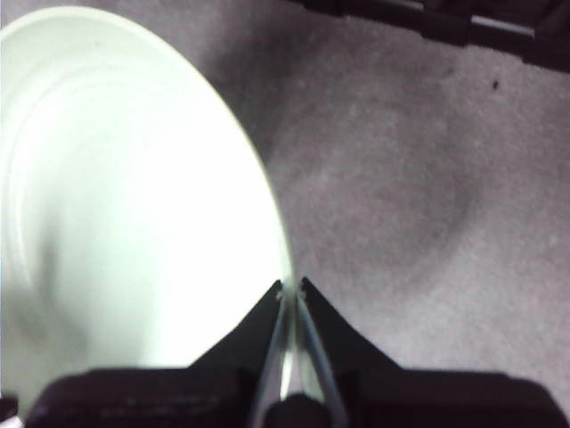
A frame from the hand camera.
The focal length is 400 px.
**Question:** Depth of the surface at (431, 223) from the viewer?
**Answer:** I'd say 22.9 centimetres.

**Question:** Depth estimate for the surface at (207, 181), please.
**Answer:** The depth is 16.2 centimetres.

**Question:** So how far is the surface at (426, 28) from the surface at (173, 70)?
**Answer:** Around 14.2 centimetres, point to point.

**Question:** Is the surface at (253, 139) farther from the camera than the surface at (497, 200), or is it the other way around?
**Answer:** The surface at (253, 139) is the more distant one.

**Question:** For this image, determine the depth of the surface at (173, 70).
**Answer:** It's roughly 15.1 centimetres from the lens.

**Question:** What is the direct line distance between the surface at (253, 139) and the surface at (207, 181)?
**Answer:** Estimated: 11.3 centimetres.

